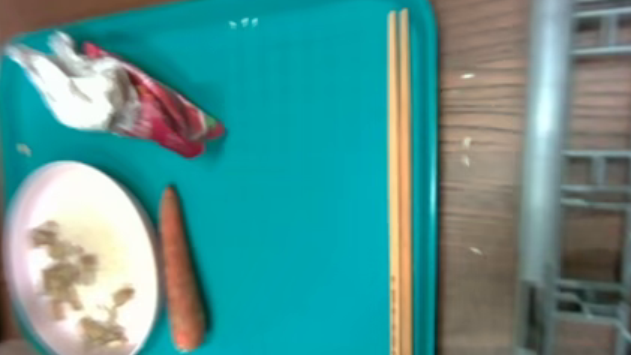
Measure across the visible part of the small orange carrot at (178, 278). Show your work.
Physical size ~ 12.2 cm
Endpoints: (162, 196), (193, 349)
Apparent size = sqrt((193 - 162)**2 + (349 - 196)**2) = 156 px
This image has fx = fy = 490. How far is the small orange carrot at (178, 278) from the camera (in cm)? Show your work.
Distance from the camera = focal length * physical size / apparent size = 490 * 12.2 / 156 = 38.3 cm
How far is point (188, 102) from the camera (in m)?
0.366
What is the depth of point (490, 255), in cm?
29.8
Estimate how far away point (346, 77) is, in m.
0.321
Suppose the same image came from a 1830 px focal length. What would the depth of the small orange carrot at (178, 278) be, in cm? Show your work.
Distance from the camera = focal length * physical size / apparent size = 1830 * 12.2 / 156 = 143.1 cm
